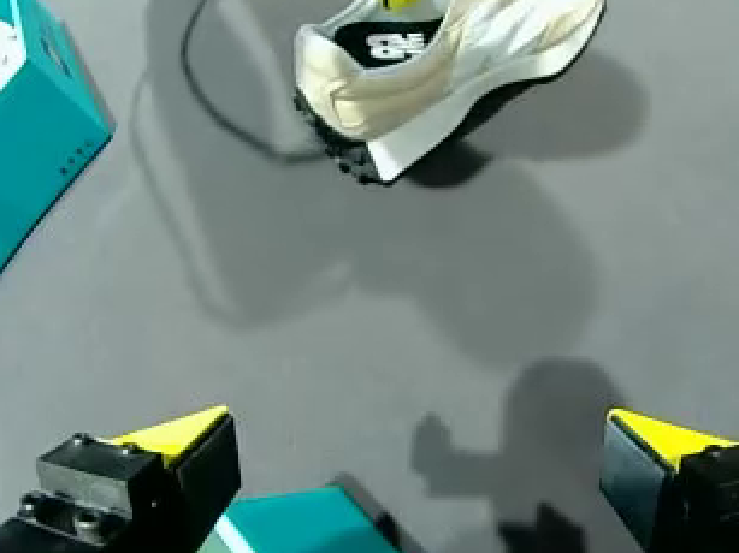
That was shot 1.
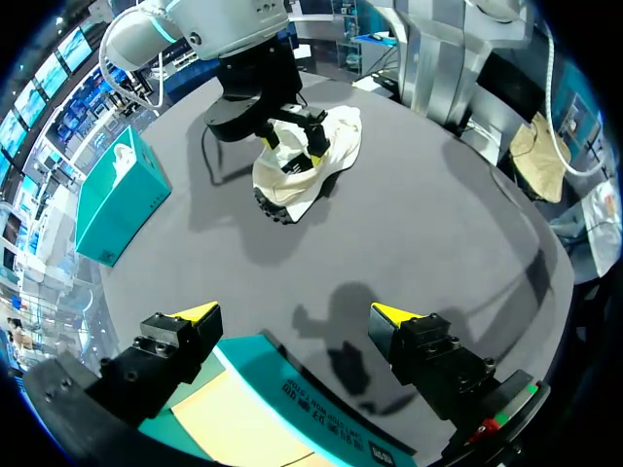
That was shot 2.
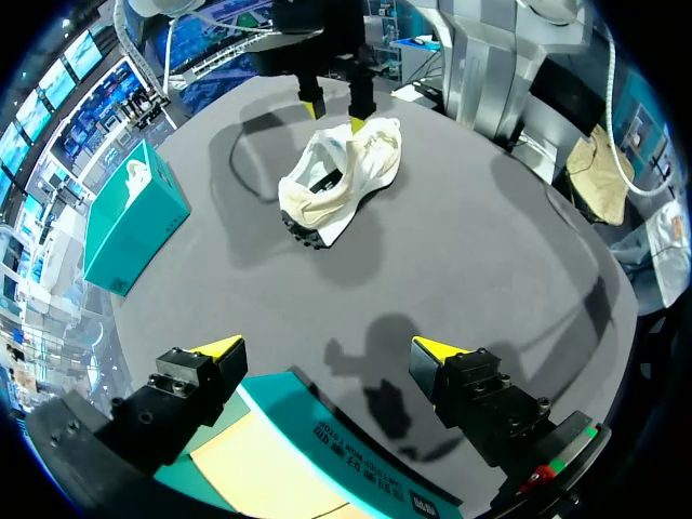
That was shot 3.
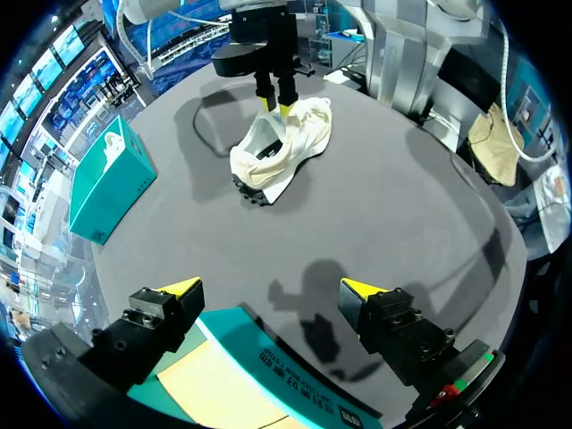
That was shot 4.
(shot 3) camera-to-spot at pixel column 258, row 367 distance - 294 mm
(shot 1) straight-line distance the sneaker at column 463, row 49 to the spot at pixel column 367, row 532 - 300 mm
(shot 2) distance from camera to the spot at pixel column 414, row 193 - 340 mm
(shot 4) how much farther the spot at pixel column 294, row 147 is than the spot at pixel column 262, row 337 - 82 mm
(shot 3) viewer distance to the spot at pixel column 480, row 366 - 66 mm
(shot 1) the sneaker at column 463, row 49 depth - 294 mm
